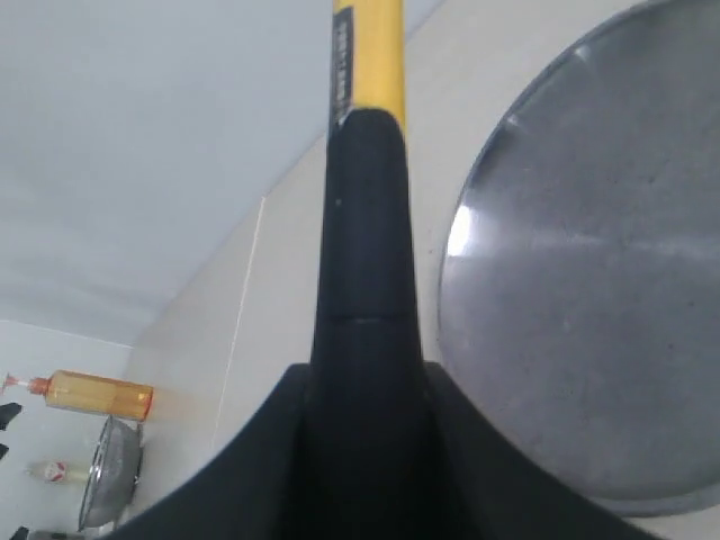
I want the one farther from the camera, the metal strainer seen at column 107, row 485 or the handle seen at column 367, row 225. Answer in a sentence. Of the metal strainer seen at column 107, row 485 and the handle seen at column 367, row 225, the one sitting further away is the metal strainer.
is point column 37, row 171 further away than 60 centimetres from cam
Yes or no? yes
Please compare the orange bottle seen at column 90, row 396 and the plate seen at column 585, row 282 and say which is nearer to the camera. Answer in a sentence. Between the orange bottle seen at column 90, row 396 and the plate seen at column 585, row 282, the one more in the foreground is the plate.
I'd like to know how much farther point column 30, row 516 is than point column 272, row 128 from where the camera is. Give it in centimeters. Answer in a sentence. The distance from the camera to point column 30, row 516 exceeds that to point column 272, row 128 by 116.6 centimetres.
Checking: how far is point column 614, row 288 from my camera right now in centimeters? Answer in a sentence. The distance between the lens and point column 614, row 288 is 21.9 centimetres.
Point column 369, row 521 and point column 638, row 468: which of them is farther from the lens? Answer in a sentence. Of point column 369, row 521 and point column 638, row 468, the one farther from the camera is point column 638, row 468.
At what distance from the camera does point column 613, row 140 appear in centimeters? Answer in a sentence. From the lens, point column 613, row 140 is about 23.7 centimetres away.
